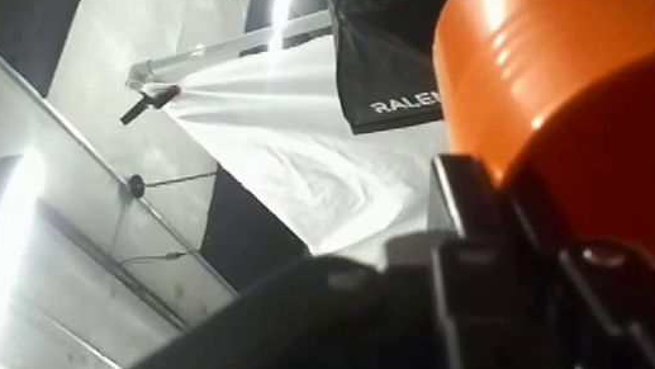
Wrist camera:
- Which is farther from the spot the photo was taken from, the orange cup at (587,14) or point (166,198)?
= point (166,198)
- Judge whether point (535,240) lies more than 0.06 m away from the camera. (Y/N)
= Y
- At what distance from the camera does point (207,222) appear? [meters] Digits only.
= 4.41
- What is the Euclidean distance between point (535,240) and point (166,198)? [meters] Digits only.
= 4.14
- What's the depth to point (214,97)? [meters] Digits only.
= 2.04
